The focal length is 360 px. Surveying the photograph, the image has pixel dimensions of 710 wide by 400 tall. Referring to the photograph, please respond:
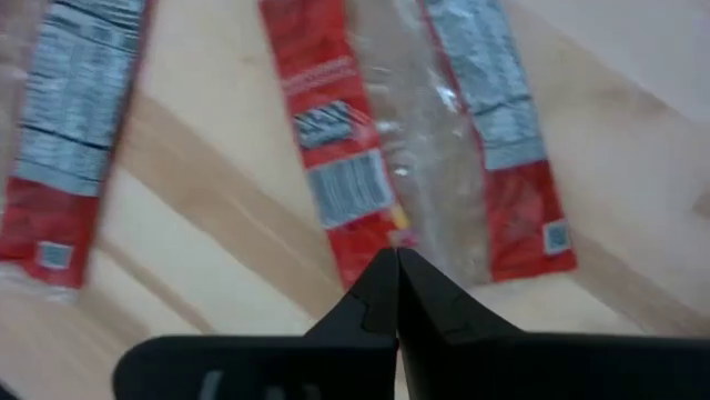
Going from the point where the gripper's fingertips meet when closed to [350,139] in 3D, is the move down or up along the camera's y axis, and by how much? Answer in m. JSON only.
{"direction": "up", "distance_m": 0.046}

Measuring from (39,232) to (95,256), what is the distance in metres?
0.03

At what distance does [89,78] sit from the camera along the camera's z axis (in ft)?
0.57

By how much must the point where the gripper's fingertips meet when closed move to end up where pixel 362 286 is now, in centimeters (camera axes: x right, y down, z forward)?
(-1.0, 0.0, -3.0)

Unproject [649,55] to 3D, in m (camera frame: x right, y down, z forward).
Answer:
(0.123, -0.063, 0.153)

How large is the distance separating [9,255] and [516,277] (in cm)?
24.7

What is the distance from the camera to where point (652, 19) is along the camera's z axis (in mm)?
153

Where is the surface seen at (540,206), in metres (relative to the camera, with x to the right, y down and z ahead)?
(0.077, 0.002, 0.156)

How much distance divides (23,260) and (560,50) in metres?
0.28

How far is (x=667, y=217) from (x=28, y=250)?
11.90 inches

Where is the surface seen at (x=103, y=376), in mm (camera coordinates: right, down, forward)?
(-140, 94, 195)

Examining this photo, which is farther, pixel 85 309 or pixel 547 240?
pixel 85 309

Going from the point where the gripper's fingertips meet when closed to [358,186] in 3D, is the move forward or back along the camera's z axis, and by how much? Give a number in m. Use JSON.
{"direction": "forward", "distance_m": 0.050}

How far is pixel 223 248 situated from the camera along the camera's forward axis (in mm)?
182

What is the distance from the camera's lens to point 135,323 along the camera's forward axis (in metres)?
0.19

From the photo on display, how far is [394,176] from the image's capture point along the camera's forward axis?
0.533ft

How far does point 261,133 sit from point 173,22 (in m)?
0.07

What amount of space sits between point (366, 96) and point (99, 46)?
0.14 meters

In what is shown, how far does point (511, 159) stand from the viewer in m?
0.15

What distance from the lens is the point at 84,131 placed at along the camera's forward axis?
176 millimetres

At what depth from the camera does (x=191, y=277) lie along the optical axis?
0.606 ft

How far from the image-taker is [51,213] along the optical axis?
0.18m

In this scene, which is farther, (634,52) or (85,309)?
(85,309)

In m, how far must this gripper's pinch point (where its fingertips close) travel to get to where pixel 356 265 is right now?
0.05
